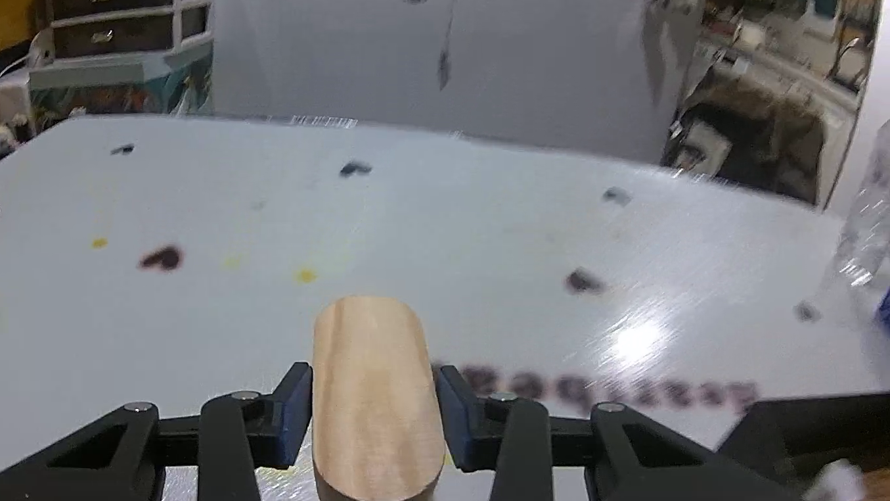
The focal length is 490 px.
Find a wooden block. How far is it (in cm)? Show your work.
Location: (372, 403)
Opposite edges: (312, 403), (438, 403)
Apparent size = 438 - 312 = 126 px
Physical size ≈ 3.4 cm
Distance from the camera = focal length · physical size / apparent size = 490 · 3.4 / 126 = 13.2 cm
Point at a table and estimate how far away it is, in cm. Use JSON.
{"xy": [442, 229], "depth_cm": 37.3}
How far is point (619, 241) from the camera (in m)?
0.38
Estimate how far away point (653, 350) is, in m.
0.27
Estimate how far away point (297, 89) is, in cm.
110.8
